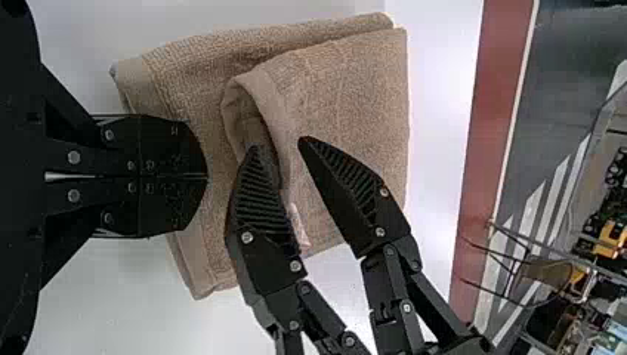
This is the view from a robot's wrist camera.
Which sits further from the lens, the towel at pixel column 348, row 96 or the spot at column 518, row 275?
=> The spot at column 518, row 275.
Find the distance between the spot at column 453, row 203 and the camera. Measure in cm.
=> ~51.0 cm.
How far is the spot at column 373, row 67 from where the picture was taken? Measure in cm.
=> ~23.0 cm.
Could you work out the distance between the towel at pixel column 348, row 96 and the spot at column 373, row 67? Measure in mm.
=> ~29 mm.
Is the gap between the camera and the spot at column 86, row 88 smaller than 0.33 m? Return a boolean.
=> True
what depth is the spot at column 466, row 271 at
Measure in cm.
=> ~327.9 cm.
